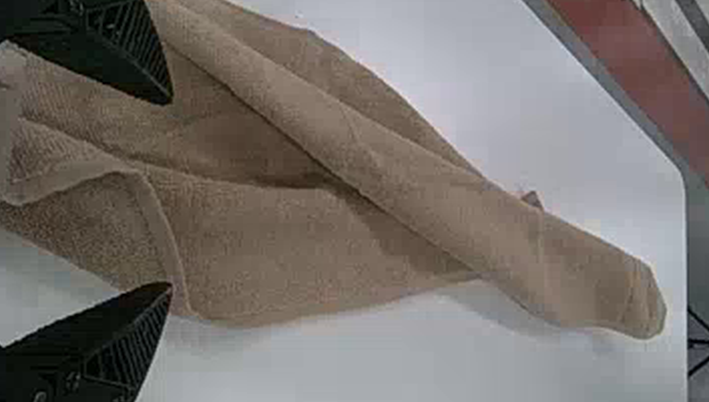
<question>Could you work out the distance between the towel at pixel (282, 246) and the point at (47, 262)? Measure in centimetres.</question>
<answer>They're about 12.8 centimetres apart.</answer>
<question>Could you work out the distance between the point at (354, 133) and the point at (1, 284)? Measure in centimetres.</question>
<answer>They're about 20.8 centimetres apart.</answer>
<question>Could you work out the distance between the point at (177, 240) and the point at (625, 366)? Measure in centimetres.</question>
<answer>They're about 56.3 centimetres apart.</answer>
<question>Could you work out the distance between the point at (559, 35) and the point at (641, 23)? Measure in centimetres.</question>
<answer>They're about 133.9 centimetres apart.</answer>
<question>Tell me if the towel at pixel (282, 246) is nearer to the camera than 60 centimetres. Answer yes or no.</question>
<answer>Yes.</answer>
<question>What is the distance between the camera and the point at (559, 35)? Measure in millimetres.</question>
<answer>Close to 2353 millimetres.</answer>
